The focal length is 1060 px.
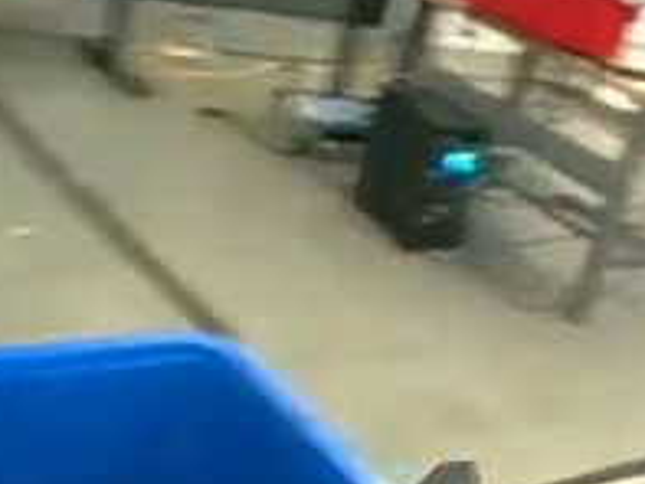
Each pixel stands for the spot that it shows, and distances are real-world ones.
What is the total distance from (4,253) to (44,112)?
4.298 ft

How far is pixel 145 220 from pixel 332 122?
1281 mm

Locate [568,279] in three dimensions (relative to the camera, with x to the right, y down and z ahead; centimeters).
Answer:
(91.8, 13.9, 389.2)

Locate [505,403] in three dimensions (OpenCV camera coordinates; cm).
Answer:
(52.8, 46.3, 299.3)

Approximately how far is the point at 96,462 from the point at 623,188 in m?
2.992

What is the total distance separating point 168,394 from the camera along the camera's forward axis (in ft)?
2.432

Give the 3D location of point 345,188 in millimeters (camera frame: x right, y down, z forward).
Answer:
(109, -212, 4371)

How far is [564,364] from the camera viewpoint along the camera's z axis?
3289mm

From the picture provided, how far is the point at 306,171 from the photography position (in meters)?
4.474

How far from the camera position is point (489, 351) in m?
3.261

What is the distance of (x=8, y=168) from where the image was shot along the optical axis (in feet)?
12.614

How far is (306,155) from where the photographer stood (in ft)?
15.249

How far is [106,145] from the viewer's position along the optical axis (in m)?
4.255

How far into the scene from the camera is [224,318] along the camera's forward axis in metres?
3.138

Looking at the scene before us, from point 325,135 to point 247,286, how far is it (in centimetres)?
148.1

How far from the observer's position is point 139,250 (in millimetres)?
3443
